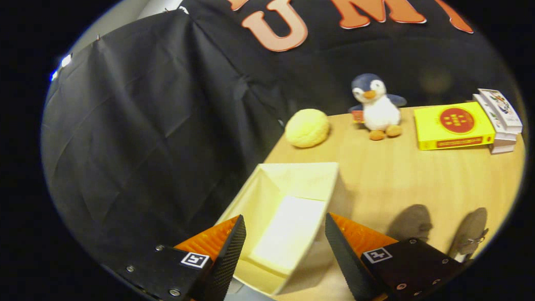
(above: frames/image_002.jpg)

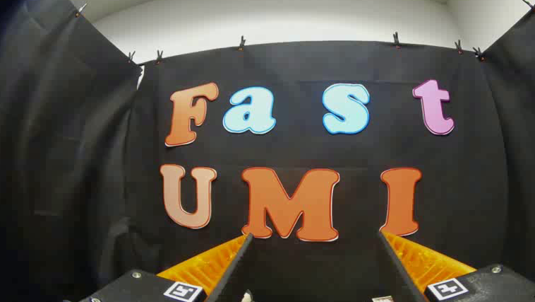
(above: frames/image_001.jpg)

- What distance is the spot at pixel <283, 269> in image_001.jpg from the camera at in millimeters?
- The camera is separated from the spot at pixel <283, 269> in image_001.jpg by 808 millimetres.
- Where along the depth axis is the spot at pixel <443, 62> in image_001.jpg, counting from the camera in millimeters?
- The camera sees the spot at pixel <443, 62> in image_001.jpg at a depth of 796 millimetres.
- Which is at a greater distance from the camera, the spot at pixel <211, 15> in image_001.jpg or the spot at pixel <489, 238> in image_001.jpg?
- Comparing how far the spot at pixel <211, 15> in image_001.jpg and the spot at pixel <489, 238> in image_001.jpg are from the camera, the farther is the spot at pixel <211, 15> in image_001.jpg.
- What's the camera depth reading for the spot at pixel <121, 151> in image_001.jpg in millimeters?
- The spot at pixel <121, 151> in image_001.jpg has a depth from the camera of 1077 millimetres.
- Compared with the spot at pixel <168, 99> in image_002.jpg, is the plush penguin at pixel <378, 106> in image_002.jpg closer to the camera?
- yes
